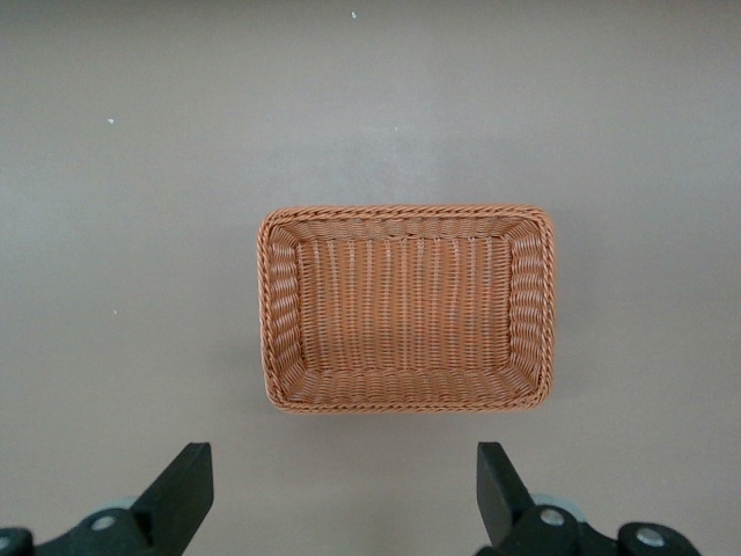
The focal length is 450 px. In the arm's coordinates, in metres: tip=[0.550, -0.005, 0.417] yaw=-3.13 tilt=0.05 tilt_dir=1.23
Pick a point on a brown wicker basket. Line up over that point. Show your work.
Brown wicker basket: pixel (400, 307)
Where the gripper would land: (371, 288)
Offset right in the picture ≈ 0.036 m
Offset up in the picture ≈ -0.025 m
Picture right, in the arm's axes = (cos(yaw), sin(yaw)) = (cos(-3.13), sin(-3.13)) = (-1.000, -0.012)
Picture up, in the arm's axes = (-sin(yaw), cos(yaw)) = (0.012, -1.000)
Move = offset right × picture right + offset up × picture up = 0.036 × (-1.000, -0.012) + (-0.025) × (0.012, -1.000) = (-0.036, 0.025) m
New position = tip + move = (0.550, -0.005) + (-0.036, 0.025) = (0.514, 0.020) m
Distance to move = √((-0.036)² + 0.025²) = 0.044 m
Lined up before moving (within 0.02 m)? 0.044 ≥ 0.02, so no
